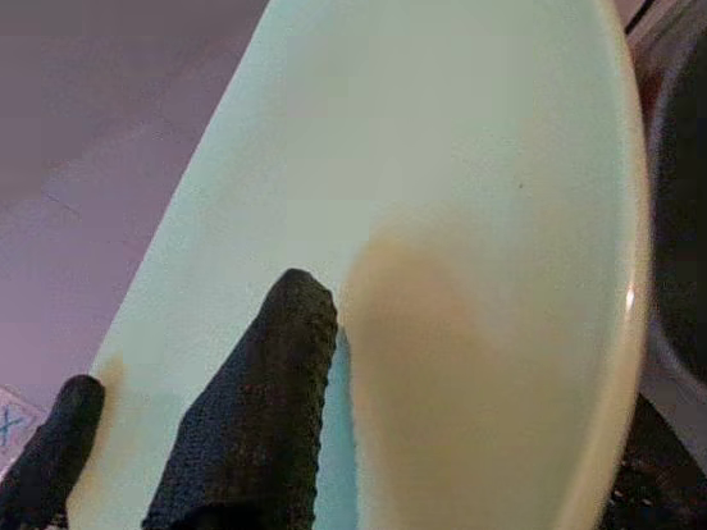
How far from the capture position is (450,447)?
7.8 centimetres

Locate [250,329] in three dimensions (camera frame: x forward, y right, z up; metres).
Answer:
(0.082, -0.016, -0.010)

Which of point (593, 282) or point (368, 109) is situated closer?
point (593, 282)

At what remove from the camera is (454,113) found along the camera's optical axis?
101 millimetres

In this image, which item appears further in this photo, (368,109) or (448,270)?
(368,109)

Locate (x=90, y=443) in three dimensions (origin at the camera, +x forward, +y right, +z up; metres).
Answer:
(0.222, -0.111, -0.076)

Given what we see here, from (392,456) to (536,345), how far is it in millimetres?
35

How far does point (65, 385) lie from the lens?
0.24 metres

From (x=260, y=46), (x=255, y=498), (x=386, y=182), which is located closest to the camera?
(x=255, y=498)

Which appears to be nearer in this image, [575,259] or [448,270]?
[575,259]

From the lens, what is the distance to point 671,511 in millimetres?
58

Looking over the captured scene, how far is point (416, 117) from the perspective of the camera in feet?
0.38

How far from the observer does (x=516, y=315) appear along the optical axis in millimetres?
73

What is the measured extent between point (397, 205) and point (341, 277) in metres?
0.02

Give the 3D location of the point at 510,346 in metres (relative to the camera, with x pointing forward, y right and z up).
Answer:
(0.073, 0.022, -0.012)

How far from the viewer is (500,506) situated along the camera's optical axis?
0.07 metres

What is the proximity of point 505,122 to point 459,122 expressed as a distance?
0.050 feet

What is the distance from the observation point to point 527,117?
0.08 metres

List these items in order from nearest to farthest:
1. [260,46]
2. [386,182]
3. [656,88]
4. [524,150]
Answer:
[524,150] → [386,182] → [260,46] → [656,88]

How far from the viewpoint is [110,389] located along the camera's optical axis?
23.8 cm

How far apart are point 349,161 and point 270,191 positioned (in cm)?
4.2

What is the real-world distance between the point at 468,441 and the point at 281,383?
28 mm
